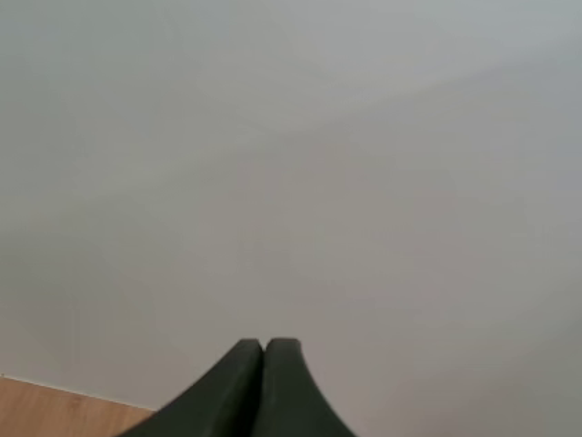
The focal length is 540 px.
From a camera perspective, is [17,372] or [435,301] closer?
[435,301]

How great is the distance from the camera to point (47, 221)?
1.424 feet

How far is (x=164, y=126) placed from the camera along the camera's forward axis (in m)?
0.383

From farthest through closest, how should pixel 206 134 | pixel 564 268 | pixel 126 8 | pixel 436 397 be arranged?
pixel 436 397
pixel 564 268
pixel 206 134
pixel 126 8

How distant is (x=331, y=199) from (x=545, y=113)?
16.3cm

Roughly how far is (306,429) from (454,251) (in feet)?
1.217

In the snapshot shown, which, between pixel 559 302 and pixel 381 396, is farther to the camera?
pixel 381 396

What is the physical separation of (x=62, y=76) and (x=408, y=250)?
0.281m

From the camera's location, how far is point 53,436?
49.8 centimetres

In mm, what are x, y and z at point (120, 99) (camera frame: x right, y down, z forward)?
(-117, -82, 375)

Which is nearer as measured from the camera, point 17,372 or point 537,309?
point 537,309

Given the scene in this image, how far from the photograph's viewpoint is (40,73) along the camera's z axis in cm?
37.0

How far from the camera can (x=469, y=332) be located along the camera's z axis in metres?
0.465

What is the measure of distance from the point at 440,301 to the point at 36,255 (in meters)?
0.339

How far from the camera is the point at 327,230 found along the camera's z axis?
41.9 cm

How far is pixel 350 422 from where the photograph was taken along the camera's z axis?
1.757 feet

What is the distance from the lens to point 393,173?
389mm

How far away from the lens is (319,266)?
438mm

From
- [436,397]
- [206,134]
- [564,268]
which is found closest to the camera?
[206,134]

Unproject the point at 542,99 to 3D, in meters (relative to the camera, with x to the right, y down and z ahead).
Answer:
(0.172, -0.081, 0.352)

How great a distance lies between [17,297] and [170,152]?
0.685 feet

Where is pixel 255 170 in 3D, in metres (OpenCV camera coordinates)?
(-0.025, -0.035, 0.396)

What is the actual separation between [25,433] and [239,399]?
496 millimetres
